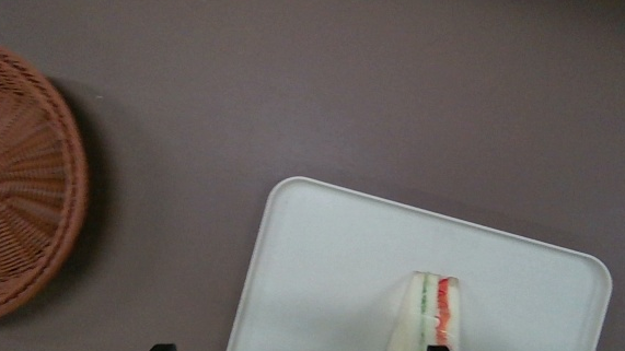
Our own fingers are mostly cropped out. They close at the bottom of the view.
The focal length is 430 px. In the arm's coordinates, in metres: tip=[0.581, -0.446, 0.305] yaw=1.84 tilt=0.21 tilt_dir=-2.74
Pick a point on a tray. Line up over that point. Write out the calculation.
Tray: at (312, 275)
Where the gripper would land: (332, 274)
Gap right in the picture ~ -0.023 m
Gap up in the picture ~ -0.001 m
Picture right, in the arm's axes = (cos(yaw), sin(yaw)) = (cos(1.84), sin(1.84)) = (-0.266, 0.964)
Picture up, in the arm's axes = (-sin(yaw), cos(yaw)) = (-0.964, -0.266)
Move = gap right * picture right + gap up * picture up = -0.023 * (-0.266, 0.964) + (-0.001) * (-0.964, -0.266) = (0.007, -0.022) m
Target = tip + move = (0.581, -0.446) + (0.007, -0.022) = (0.588, -0.468) m
Length of the move = sqrt(0.007**2 + (-0.022)**2) = 0.023 m
Lined up already (within 0.02 m)? 0.023 >= 0.02, so no
